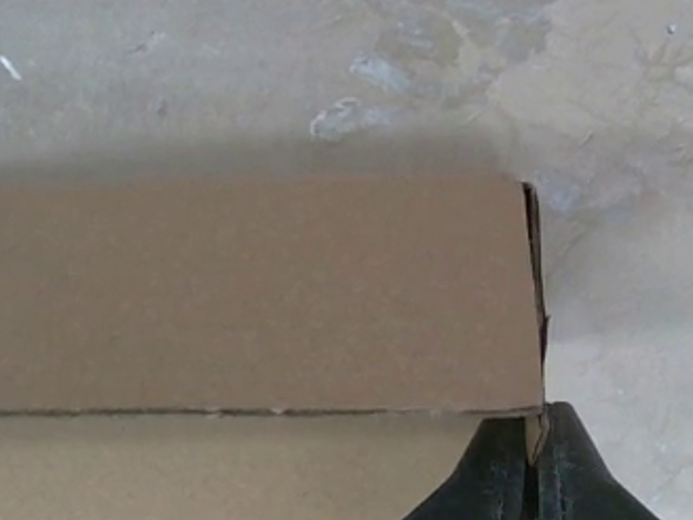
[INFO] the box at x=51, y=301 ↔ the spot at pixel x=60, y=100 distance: 0.21 metres
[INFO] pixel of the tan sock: not in the image
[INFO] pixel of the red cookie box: not in the image
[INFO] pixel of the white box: not found
